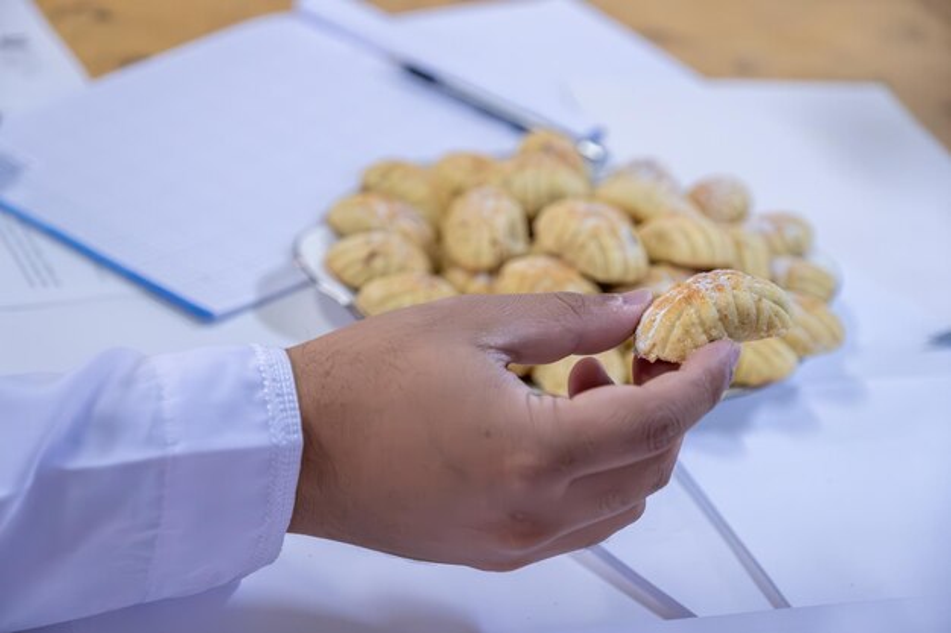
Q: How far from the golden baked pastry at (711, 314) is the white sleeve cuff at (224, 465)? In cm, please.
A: Around 20 cm, point to point.
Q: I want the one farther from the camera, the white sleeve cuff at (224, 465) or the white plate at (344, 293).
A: My answer is the white plate.
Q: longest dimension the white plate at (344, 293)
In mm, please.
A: Best guess, 274 mm.
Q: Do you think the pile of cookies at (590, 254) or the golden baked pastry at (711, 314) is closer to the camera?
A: It's the golden baked pastry.
